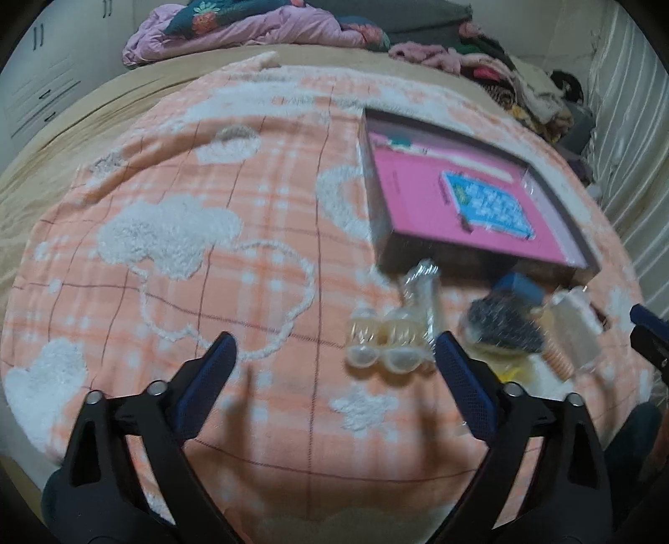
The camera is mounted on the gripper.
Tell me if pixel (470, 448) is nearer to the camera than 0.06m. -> No.
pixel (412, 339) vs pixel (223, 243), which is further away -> Probably pixel (223, 243).
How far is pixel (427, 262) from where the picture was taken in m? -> It's about 0.164m away.
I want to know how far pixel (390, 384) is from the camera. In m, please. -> Roughly 0.141m from the viewpoint.
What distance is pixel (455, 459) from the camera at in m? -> It's about 0.117m away.
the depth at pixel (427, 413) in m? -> 0.134m or so.
